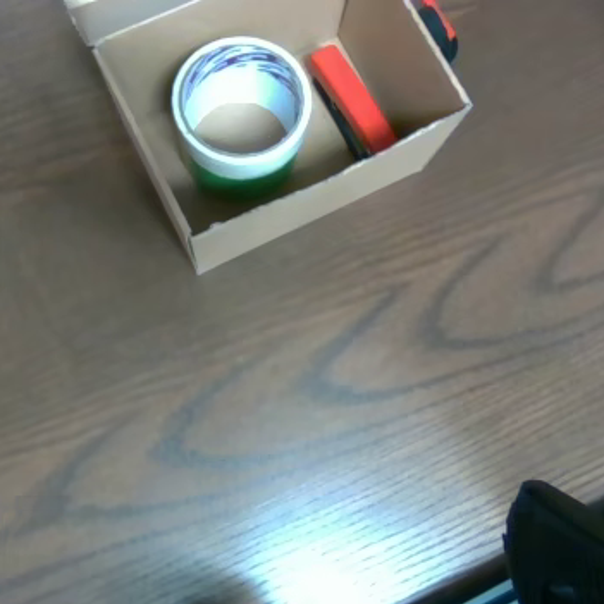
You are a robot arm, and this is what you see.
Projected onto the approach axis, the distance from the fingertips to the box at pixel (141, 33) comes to 31.7 cm.
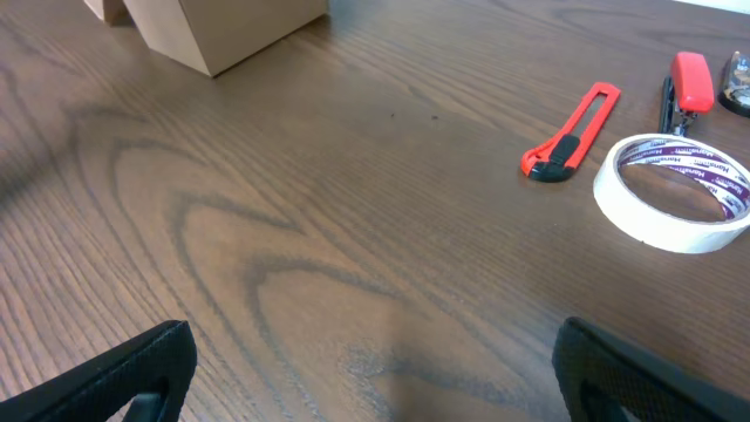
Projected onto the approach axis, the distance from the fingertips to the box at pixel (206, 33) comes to 34.6 cm.
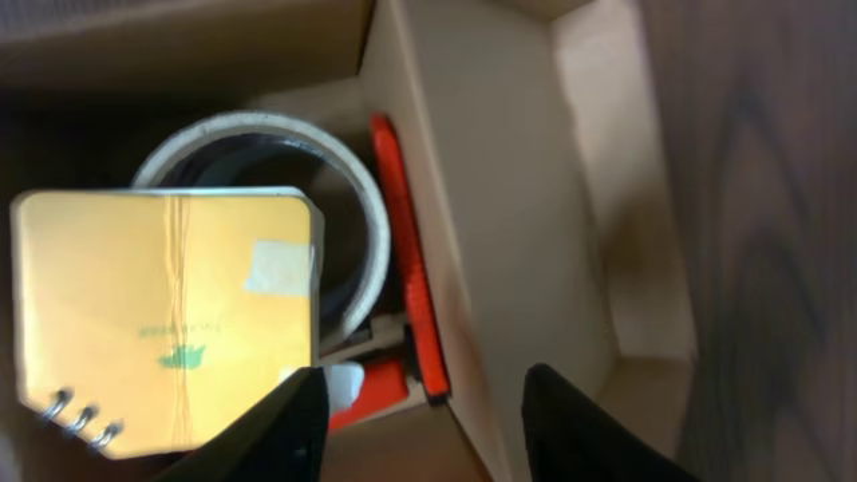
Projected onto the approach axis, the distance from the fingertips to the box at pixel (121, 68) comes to 8.0 cm.
